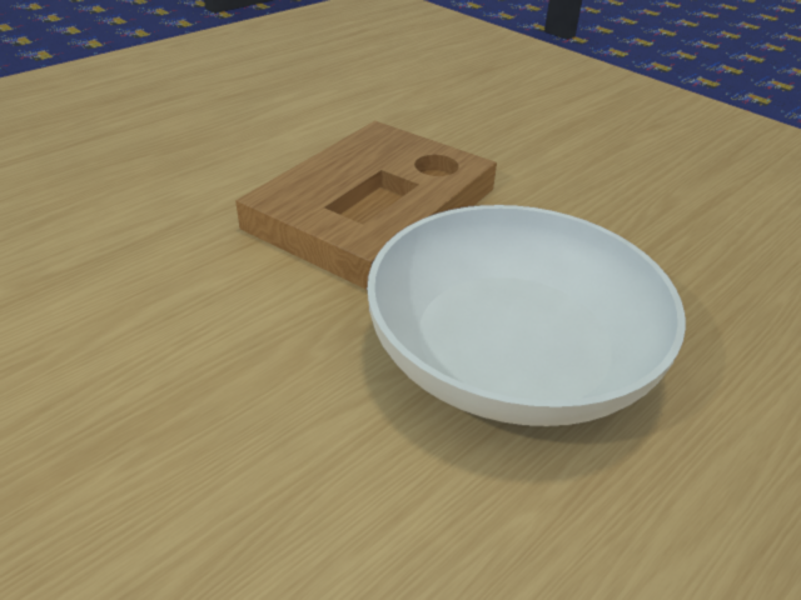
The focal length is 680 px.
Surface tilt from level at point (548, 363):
0 degrees
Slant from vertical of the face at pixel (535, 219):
6 degrees
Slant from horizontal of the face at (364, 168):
0 degrees
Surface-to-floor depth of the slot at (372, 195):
11 millimeters
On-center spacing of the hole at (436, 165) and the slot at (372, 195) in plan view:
49 millimeters
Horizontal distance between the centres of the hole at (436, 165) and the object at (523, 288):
132 millimeters
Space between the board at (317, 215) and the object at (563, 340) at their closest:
12 millimeters
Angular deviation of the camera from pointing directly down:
50 degrees
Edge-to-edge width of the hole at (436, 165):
25 millimeters
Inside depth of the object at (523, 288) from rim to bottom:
26 millimeters
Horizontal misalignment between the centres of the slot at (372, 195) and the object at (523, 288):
113 millimeters
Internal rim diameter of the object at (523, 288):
120 millimeters
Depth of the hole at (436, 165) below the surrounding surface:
10 millimeters
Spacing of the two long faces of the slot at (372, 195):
26 millimeters
